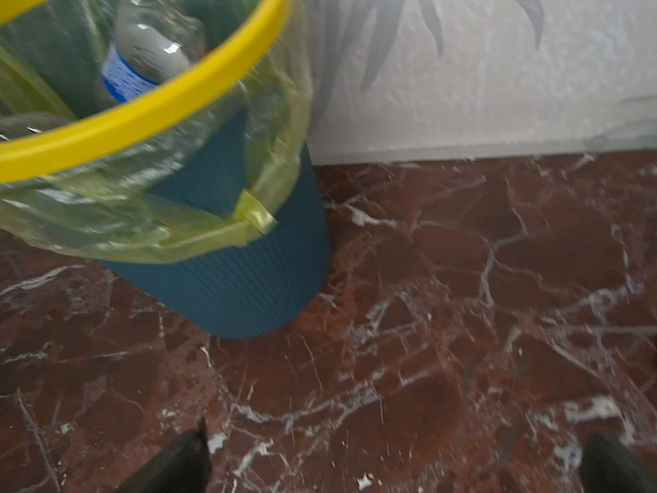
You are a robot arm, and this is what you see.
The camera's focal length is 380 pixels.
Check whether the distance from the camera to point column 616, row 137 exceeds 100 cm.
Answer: no
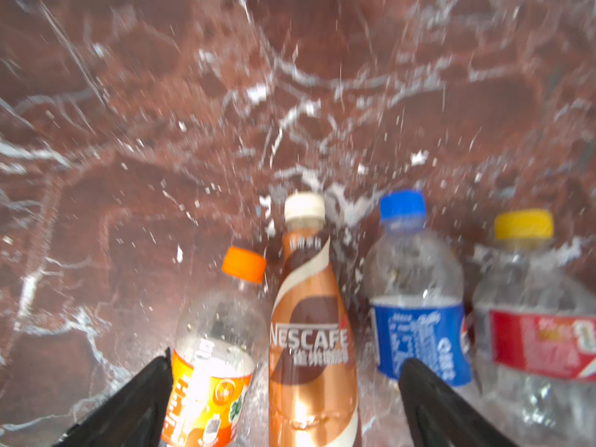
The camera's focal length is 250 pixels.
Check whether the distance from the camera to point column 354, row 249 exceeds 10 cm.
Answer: yes
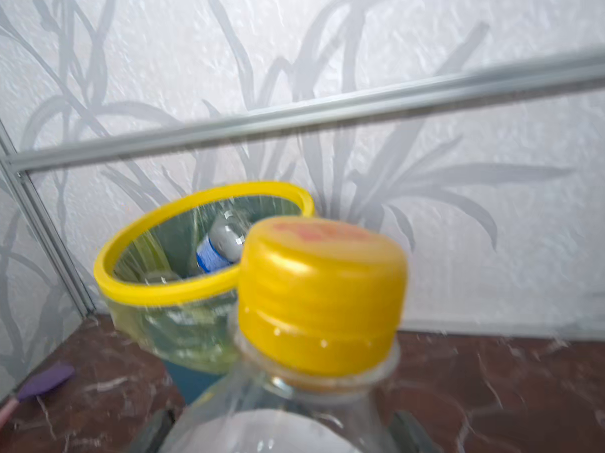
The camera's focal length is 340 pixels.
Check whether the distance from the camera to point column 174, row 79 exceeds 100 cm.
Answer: no
